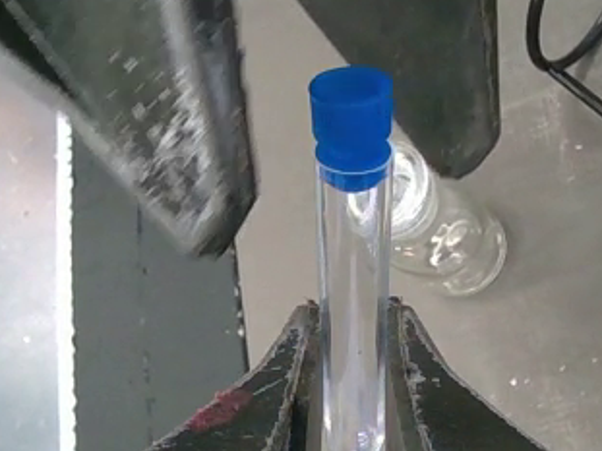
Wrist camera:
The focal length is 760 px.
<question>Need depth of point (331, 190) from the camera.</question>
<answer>Somewhere near 12.0 cm.</answer>
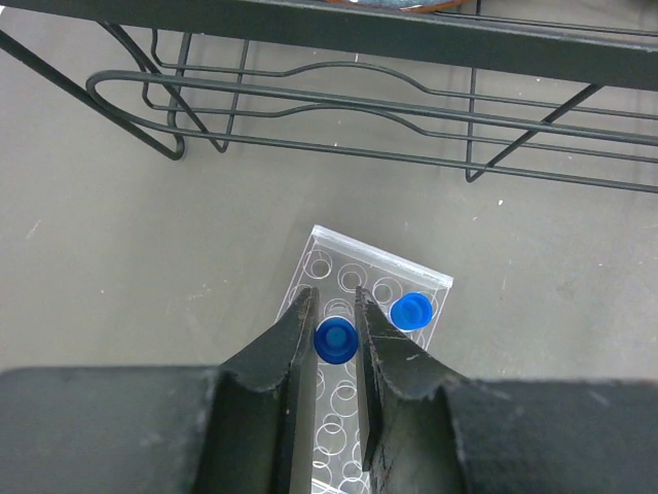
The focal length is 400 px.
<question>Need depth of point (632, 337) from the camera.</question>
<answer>Somewhere near 22.6 cm.</answer>
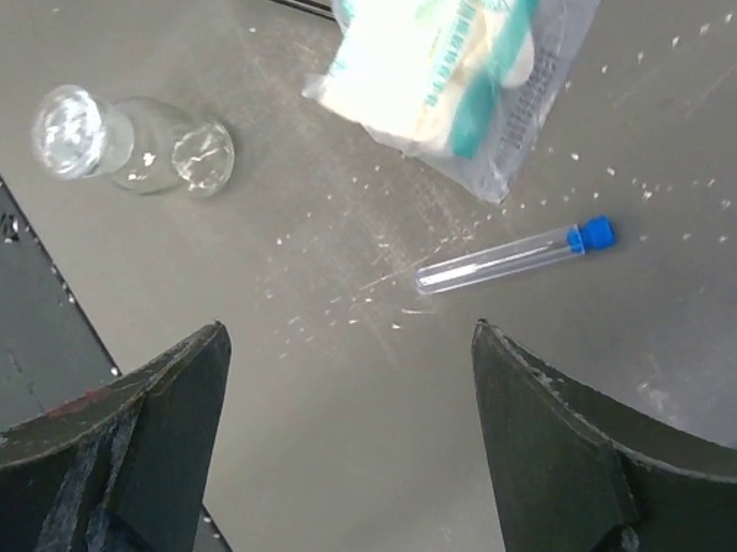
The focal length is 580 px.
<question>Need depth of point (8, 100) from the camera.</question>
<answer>Somewhere near 35.9 cm.</answer>
